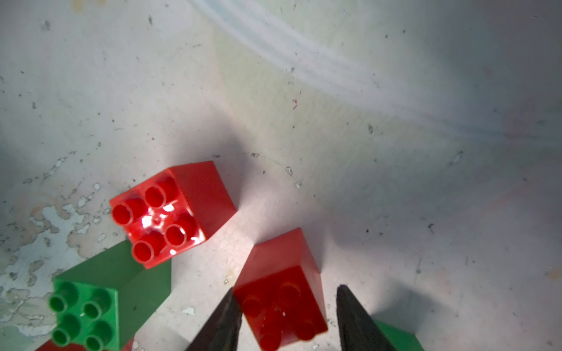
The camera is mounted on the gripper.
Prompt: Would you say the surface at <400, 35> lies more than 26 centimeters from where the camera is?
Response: no

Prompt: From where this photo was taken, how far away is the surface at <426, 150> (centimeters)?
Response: Roughly 11.1 centimeters from the viewpoint.

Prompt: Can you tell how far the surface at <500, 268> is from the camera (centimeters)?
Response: Depth: 11.6 centimeters.

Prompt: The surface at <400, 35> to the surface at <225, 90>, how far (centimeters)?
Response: approx 9.9 centimeters

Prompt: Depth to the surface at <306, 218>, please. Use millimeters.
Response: Maybe 121 millimeters.

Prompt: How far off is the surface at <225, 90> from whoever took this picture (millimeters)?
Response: 116 millimeters.

